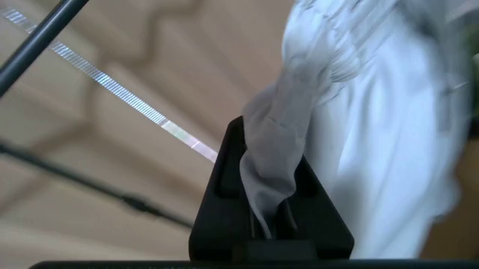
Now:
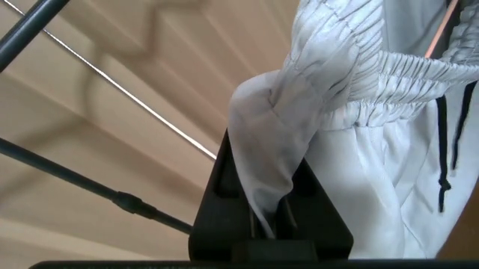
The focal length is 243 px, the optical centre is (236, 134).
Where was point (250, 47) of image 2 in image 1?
[246, 49]
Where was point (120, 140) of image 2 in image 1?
[122, 143]
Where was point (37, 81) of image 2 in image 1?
[42, 88]
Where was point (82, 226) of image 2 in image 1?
[87, 230]
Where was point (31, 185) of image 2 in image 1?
[36, 191]
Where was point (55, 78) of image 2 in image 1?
[60, 84]
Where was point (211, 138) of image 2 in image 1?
[211, 138]
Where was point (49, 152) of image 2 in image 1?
[55, 156]
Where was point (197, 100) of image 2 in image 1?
[197, 102]
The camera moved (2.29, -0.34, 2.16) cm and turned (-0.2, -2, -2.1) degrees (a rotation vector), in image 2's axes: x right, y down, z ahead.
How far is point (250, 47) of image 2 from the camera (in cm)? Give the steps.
Match in image 1: (246, 49)
Lens distortion: small
With the camera's turn undone = (246, 49) rotated by (0.2, 2, 2.1) degrees = (258, 48)
Shift in x = 258 - 250 = 8 px, too small to triangulate
Depth by eye ≈ 68.4 cm
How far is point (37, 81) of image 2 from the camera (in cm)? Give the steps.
Match in image 1: (42, 88)
Lens distortion: small
With the camera's turn undone = (42, 88) rotated by (0.2, 2, 2.1) degrees = (57, 82)
Shift in x = 57 - 37 = 20 px
Pixels from centre = 57 - 236 = -179 px
Depth = (focal length * move right - pixels from centre * move ahead) / shift = (243 * 2.29 - (-179) * 2.16) / 20 = (556.47 - (-386.64)) / 20 = 943.11 / 20 = 47.2 cm
